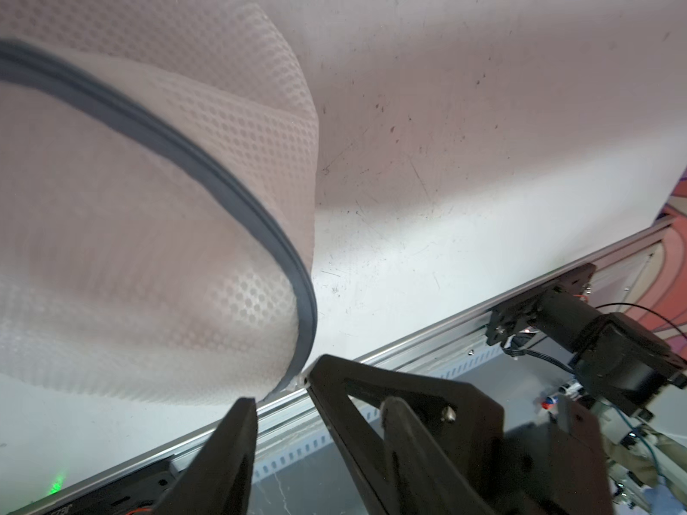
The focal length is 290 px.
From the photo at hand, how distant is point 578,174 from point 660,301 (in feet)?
1.470

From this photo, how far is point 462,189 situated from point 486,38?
10.3cm

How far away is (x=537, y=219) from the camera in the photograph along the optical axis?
345mm

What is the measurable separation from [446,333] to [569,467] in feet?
0.898

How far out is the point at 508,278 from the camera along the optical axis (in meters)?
0.382

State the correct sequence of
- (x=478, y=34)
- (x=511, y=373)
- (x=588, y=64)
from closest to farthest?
(x=478, y=34), (x=588, y=64), (x=511, y=373)

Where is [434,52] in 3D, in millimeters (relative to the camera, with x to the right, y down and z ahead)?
(57, -124, 190)

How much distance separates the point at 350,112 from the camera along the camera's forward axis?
0.183 m

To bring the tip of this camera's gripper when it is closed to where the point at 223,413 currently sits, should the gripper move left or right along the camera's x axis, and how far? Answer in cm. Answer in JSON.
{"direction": "left", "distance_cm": 10.6}

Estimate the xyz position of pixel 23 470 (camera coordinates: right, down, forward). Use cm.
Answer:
(-23.9, 14.9, 19.6)

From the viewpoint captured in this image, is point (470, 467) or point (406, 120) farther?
point (406, 120)

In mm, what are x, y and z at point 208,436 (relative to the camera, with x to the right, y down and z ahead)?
(-131, 161, 269)

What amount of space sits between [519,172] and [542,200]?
66 mm

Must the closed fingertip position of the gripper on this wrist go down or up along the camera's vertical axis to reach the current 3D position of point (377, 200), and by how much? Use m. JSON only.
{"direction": "up", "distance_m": 0.091}

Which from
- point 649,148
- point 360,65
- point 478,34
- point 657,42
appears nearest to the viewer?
point 360,65

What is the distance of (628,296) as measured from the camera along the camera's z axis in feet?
2.041

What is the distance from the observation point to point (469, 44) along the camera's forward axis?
199 mm

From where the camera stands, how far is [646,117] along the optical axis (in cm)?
34.2

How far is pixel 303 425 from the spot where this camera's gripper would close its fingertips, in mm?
274

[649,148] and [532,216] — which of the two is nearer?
[532,216]

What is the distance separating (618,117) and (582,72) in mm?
95

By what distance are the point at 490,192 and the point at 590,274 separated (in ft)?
1.003

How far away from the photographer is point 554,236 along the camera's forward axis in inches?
14.99

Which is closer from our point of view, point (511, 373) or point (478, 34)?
point (478, 34)

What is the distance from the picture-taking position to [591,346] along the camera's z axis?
14.82 inches

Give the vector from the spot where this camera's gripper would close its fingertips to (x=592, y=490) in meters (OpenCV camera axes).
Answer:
(0.089, 0.022, 0.007)

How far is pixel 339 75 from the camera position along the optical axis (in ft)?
0.553
